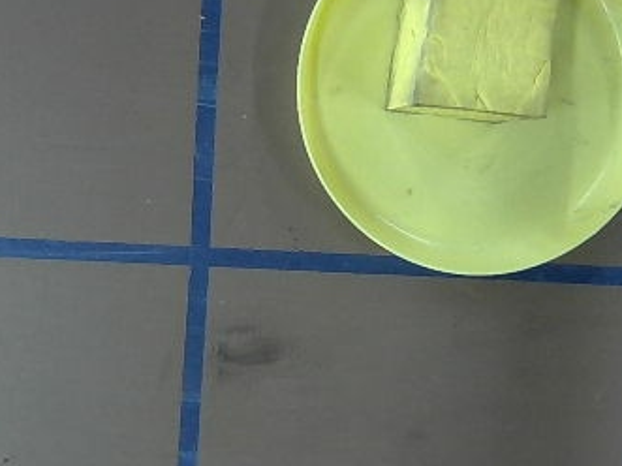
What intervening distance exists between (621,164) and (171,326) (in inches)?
9.63

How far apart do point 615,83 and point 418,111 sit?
104mm

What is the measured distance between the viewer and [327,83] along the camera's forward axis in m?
0.44

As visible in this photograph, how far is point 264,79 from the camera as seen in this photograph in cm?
43.9

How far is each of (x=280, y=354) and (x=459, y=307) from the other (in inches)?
3.81

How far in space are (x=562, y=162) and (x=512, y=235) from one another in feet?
0.15

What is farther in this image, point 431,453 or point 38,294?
point 431,453

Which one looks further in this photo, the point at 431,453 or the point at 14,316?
the point at 431,453

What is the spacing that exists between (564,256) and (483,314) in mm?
52

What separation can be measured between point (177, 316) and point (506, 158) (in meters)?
0.19

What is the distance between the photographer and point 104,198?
1.419ft

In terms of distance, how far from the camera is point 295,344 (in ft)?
1.49

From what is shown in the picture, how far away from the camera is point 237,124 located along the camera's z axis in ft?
1.44

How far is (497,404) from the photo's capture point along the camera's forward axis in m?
0.47

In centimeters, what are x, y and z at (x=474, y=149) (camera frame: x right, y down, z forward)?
(8.4, -4.3, 45.5)

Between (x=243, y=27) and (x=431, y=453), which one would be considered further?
(x=431, y=453)

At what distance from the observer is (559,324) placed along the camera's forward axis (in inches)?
18.60

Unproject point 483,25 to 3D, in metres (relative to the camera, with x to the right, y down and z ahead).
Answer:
(0.076, -0.092, 0.390)

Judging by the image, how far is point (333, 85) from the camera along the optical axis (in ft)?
1.45

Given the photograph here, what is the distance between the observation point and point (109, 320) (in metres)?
0.44

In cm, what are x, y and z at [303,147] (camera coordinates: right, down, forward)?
(-0.4, -4.4, 44.5)
